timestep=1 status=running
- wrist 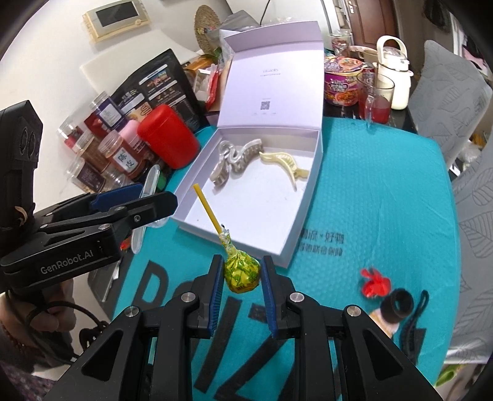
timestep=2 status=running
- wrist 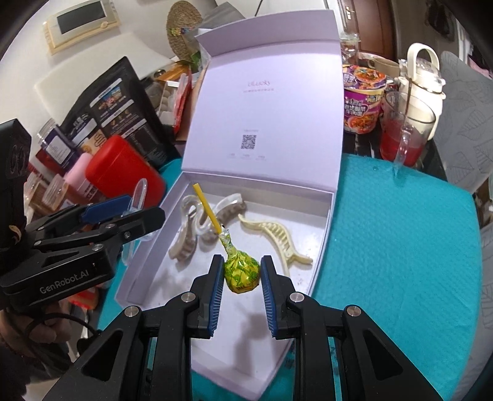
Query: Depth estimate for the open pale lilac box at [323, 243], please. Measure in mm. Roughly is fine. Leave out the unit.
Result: 175
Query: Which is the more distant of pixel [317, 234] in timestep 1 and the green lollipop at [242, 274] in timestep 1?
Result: pixel [317, 234] in timestep 1
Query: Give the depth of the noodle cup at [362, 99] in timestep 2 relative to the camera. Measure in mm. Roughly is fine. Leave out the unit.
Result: 221
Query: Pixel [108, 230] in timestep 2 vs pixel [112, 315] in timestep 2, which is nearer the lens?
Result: pixel [108, 230] in timestep 2
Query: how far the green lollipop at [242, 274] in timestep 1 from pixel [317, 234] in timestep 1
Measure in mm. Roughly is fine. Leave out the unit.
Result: 190
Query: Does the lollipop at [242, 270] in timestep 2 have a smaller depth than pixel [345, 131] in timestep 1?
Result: yes
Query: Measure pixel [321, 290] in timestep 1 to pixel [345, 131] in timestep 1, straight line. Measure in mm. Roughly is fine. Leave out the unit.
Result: 302
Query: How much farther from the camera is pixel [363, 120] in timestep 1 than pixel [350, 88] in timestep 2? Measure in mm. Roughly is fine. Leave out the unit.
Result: 107
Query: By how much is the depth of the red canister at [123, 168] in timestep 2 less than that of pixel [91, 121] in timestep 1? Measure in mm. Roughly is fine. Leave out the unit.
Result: 92
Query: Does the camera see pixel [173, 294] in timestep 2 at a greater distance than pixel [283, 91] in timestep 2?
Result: yes
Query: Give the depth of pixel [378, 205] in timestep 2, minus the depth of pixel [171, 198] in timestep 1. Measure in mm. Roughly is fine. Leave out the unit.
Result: 69
